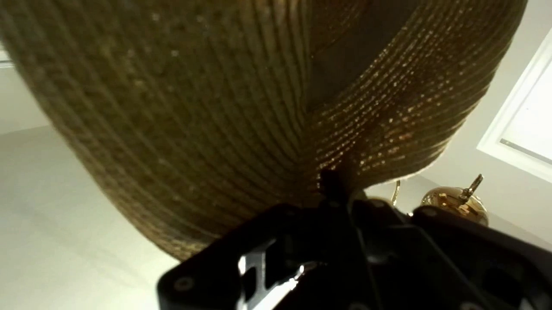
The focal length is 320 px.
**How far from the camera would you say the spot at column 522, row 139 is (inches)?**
Around 71.6 inches

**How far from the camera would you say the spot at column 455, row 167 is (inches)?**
Around 79.9 inches

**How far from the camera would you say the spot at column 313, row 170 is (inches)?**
Around 6.4 inches

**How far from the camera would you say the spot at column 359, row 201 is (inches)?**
Around 5.3 inches

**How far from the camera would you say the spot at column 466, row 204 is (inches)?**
Around 22.3 inches

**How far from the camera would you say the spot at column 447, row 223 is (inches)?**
Around 4.4 inches

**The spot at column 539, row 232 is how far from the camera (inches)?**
Around 69.7 inches

